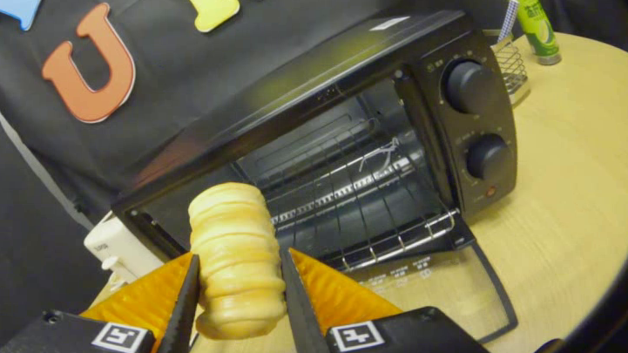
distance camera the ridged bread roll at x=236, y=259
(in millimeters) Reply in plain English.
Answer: Looking through the camera, the ridged bread roll at x=236, y=259 is about 124 mm away.
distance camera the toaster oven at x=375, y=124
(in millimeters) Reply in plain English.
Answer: Looking through the camera, the toaster oven at x=375, y=124 is about 351 mm away.
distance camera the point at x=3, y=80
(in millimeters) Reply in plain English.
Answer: Looking through the camera, the point at x=3, y=80 is about 446 mm away.
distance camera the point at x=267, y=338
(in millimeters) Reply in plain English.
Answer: Looking through the camera, the point at x=267, y=338 is about 222 mm away.
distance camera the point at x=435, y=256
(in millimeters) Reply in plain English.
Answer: Looking through the camera, the point at x=435, y=256 is about 224 mm away.
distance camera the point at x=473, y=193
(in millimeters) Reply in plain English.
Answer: Looking through the camera, the point at x=473, y=193 is about 191 mm away.
